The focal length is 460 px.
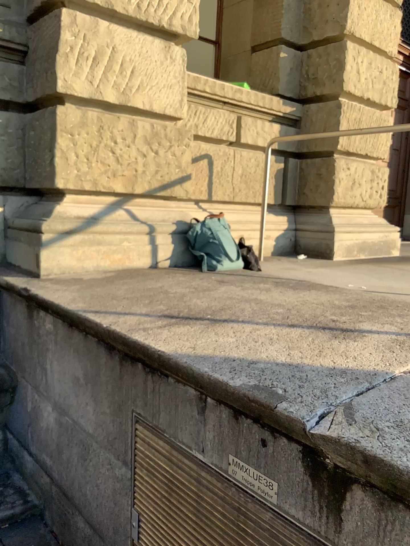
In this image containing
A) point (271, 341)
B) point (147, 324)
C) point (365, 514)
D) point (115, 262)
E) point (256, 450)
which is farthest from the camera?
point (115, 262)

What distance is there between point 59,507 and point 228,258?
167 cm

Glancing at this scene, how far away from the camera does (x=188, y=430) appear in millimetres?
1466

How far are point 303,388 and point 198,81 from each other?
122 inches

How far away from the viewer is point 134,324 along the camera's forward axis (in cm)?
160

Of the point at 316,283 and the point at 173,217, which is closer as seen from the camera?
the point at 316,283

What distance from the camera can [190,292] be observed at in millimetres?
2070

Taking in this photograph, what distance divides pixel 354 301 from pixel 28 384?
185cm

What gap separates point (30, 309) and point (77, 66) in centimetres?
135

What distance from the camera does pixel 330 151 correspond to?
4293 mm

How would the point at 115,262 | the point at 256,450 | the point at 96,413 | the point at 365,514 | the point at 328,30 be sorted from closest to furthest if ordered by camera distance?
the point at 365,514
the point at 256,450
the point at 96,413
the point at 115,262
the point at 328,30

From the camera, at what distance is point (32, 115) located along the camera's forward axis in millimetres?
2664

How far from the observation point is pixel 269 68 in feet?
14.4

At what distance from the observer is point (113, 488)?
1.88 m

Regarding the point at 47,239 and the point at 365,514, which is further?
the point at 47,239

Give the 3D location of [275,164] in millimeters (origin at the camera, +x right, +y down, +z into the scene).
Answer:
(673, -972, 4312)

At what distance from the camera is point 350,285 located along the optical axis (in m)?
2.45

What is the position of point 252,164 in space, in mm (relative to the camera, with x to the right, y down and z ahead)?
(432, -930, 4125)

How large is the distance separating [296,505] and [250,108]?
3.51 metres

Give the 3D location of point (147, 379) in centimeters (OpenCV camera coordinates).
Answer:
(-20, 40, 162)

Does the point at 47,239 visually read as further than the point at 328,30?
No

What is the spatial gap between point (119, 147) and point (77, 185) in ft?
1.18

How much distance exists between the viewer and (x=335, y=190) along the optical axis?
4.29 m
